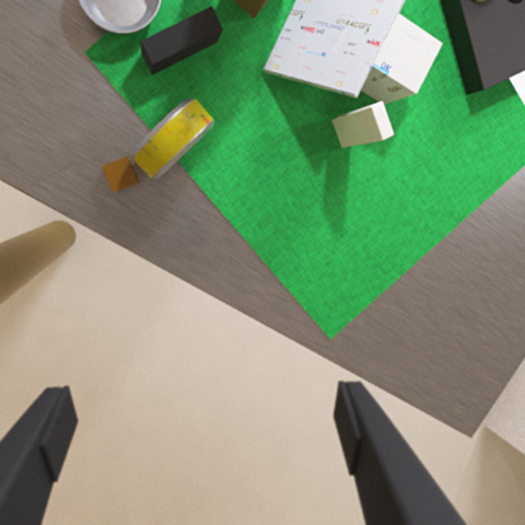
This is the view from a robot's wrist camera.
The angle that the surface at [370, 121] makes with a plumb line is 1°.
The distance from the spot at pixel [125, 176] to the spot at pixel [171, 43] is 5 inches.
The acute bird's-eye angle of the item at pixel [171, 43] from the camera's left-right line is 26°.
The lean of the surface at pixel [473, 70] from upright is 1°.
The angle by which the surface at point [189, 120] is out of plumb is 63°.
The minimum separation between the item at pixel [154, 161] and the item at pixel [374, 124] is 6 inches.
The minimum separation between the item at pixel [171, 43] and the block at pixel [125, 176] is 3 inches.
